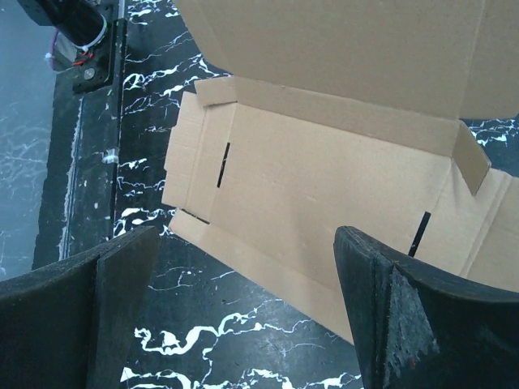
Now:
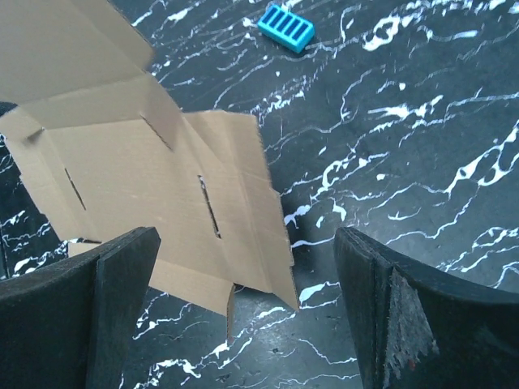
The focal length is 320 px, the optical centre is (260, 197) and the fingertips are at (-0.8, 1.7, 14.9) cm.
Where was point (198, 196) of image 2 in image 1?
[410, 229]
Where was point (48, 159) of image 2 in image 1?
[212, 126]
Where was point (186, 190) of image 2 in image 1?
[398, 219]
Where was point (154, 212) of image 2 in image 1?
[326, 221]
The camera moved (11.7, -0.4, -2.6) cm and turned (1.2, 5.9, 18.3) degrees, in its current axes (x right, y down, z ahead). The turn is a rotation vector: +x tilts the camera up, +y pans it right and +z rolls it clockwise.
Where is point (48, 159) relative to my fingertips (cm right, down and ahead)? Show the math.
Match in image 1: (212, 126)
Lens distortion: small
With the camera's turn undone = (212, 126) rotated by (-1.2, -5.9, -18.3) degrees = (159, 156)
Parallax in x = 159 - 48 = 111 px
Pixels from centre = 159 - 260 = -101 px
Depth = (focal length * move right - pixels from centre * move ahead) / parallax = (320 * 11.7 - (-101) * (-2.6)) / 111 = (3744 - 262.6) / 111 = 3481.4 / 111 = 31.4 cm
Right of the camera ≈ -21.1 cm
Down from the camera ≈ -3.8 cm
Offset = (right, down, depth) - fingertips = (-21.1, -3.8, 31.4) - (-0.8, 1.7, 14.9) = (-20.3, -5.5, 16.5) cm
Would closing now pinch that exact spot? no
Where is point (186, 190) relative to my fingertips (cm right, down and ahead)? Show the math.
Match in image 1: (398, 219)
Lens distortion: small
With the camera's turn undone = (398, 219) rotated by (-1.2, -5.9, -18.3) degrees = (362, 187)
Parallax in x = 362 - 186 = 176 px
Pixels from centre = 362 - 260 = 102 px
Depth = (focal length * move right - pixels from centre * move ahead) / parallax = (320 * 11.7 - 102 * (-2.6)) / 176 = (3744 - (-265.2)) / 176 = 4009.2 / 176 = 22.8 cm
Right of the camera = (x - centre x) * depth / focal length = (186 - 260) * 22.8 / 320 = -5.3 cm
Down from the camera = (y - centre y) * depth / focal length = (190 - 197) * 22.8 / 320 = -0.5 cm
Offset = (right, down, depth) - fingertips = (-5.3, -0.5, 22.8) - (-0.8, 1.7, 14.9) = (-4.5, -2.2, 7.9) cm
Would closing now pinch that exact spot? no
